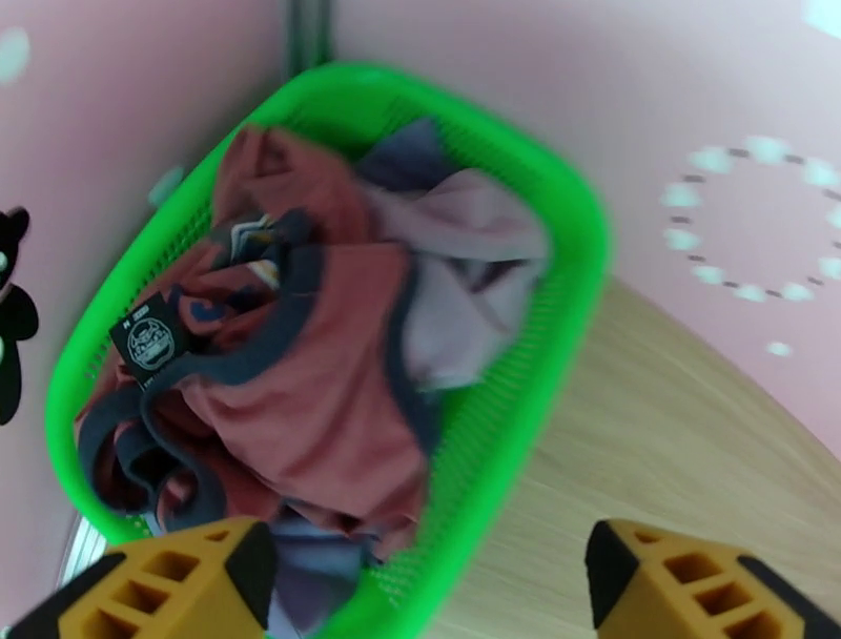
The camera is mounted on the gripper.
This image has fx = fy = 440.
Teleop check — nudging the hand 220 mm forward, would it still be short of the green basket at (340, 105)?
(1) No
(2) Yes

2

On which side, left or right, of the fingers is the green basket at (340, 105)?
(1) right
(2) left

2

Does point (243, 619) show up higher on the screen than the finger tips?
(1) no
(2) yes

1

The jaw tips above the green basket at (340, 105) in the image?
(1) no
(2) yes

1

